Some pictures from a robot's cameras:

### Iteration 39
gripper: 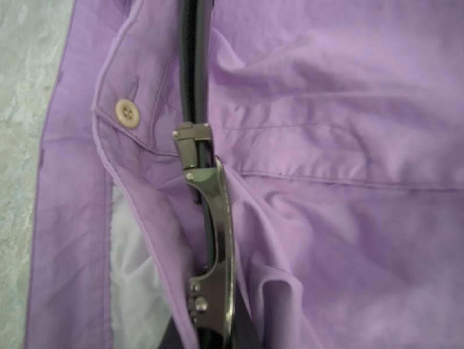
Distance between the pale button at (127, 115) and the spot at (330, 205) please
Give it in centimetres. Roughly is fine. 11 cm
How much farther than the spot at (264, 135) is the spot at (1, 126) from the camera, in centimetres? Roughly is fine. 4 cm
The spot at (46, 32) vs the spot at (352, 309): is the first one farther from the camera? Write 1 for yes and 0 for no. 1

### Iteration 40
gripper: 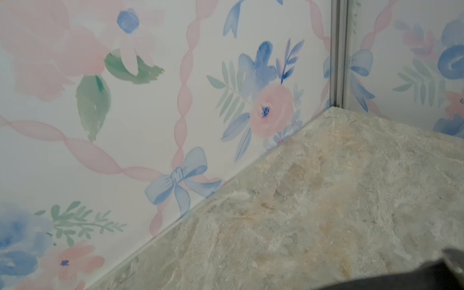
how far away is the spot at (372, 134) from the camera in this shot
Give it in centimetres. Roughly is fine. 56 cm
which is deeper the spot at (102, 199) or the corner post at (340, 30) The corner post at (340, 30)
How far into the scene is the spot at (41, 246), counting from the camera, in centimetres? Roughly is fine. 37 cm
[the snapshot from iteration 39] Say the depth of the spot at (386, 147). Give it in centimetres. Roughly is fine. 10 cm
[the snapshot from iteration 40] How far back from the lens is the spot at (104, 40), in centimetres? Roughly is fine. 36 cm
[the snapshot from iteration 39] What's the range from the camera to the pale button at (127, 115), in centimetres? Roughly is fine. 10 cm
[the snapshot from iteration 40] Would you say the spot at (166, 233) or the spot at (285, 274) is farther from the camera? The spot at (166, 233)
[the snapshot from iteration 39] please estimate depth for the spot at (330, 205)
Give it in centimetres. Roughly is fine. 10 cm
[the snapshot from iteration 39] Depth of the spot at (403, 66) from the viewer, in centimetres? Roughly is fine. 10 cm
